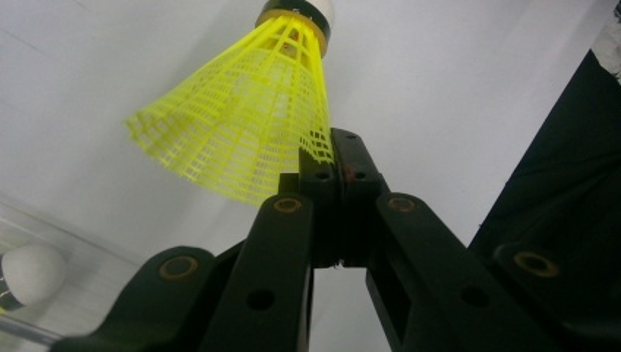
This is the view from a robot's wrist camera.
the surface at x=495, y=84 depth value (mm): 222
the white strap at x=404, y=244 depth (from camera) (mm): not in view
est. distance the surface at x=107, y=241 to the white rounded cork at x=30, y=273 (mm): 36
